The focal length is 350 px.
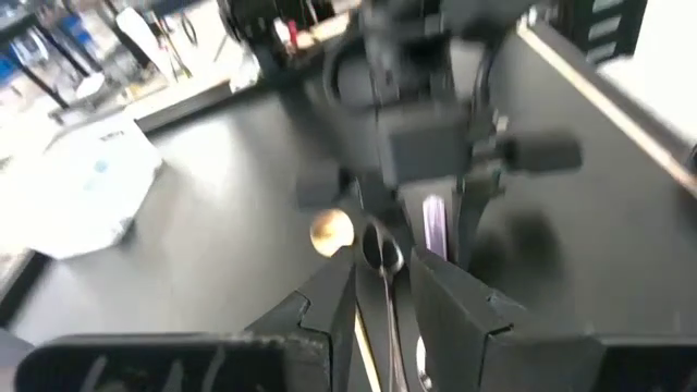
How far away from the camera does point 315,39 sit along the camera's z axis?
1.925ft

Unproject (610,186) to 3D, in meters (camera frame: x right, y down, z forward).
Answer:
(0.196, -0.010, 0.265)

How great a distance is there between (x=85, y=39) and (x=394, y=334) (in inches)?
211.58

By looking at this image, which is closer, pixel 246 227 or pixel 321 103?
pixel 246 227

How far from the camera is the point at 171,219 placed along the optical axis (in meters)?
0.446

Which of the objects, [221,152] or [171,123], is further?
[171,123]

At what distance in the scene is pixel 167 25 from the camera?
952 mm

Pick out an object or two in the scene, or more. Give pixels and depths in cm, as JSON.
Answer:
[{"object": "slim grey spoon", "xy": [380, 253], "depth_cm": 28.4}, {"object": "gold bowl", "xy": [330, 231], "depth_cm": 32.1}]

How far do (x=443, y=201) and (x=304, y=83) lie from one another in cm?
35.5

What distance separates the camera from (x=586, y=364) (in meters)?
0.035

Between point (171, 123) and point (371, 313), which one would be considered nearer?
point (371, 313)

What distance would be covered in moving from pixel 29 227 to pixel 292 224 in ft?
1.103

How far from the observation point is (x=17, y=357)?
0.980ft

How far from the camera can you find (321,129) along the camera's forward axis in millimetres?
456

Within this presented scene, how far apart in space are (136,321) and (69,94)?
477.1 centimetres

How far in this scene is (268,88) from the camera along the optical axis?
1.928ft

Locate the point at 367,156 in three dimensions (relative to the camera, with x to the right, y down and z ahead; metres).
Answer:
(0.017, -0.047, 0.388)

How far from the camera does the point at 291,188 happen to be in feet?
1.307
